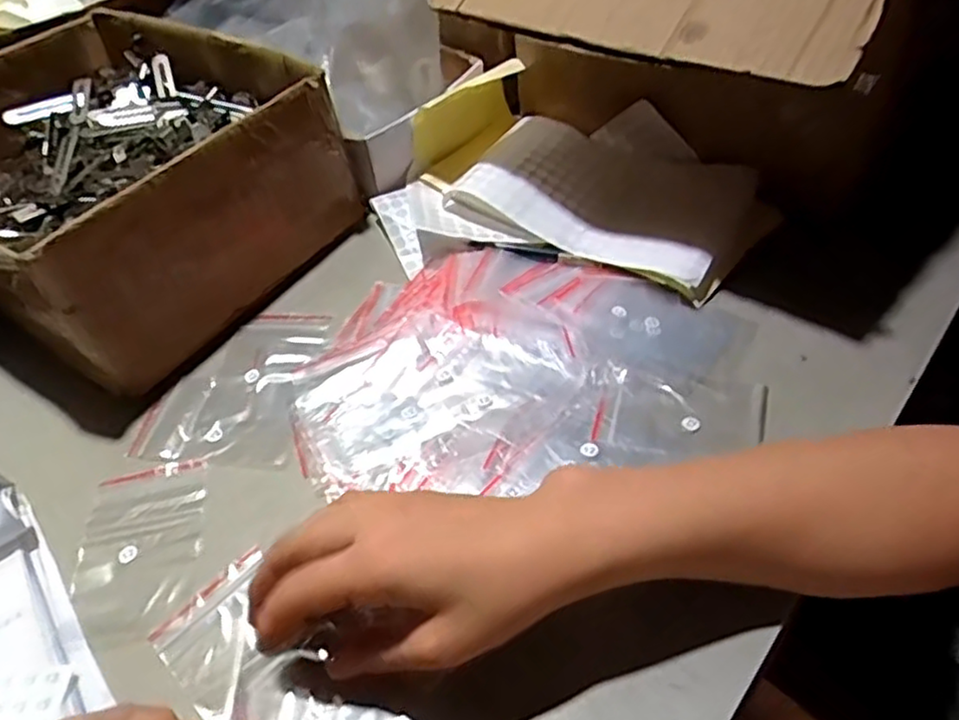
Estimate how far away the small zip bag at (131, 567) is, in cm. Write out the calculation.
Endpoints: (164, 467), (114, 647)
Actual size ≈ 10.9 cm
Apparent size = √((164 − 114)² + (647 − 467)²) = 187 px
Focal length ≈ 690 px
Depth = focal length × actual size / apparent size = 690 × 10.9 / 187 = 40.2 cm
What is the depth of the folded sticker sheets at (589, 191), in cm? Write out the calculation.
Endpoints: (442, 182), (778, 223)
Actual size ≈ 27.2 cm
Apparent size = √((778 − 442)² + (223 − 182)²) = 338 px
Depth = focal length × actual size / apparent size = 690 × 27.2 / 338 = 55.5 cm
